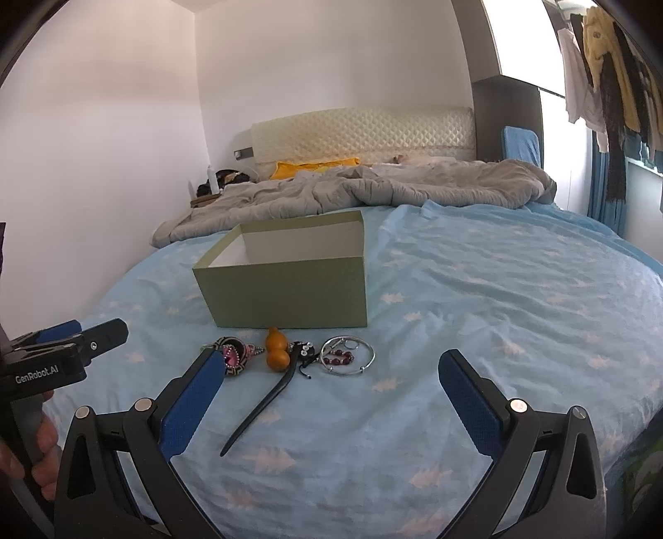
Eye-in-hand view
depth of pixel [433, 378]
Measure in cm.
23.5 centimetres.

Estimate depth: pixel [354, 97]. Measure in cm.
155.0 centimetres.

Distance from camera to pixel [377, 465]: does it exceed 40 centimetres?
No.

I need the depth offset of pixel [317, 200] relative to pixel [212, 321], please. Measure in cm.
43.3 centimetres.

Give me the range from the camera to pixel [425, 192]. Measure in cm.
74.5 centimetres.

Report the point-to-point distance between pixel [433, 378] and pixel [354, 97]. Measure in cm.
194.7 centimetres.

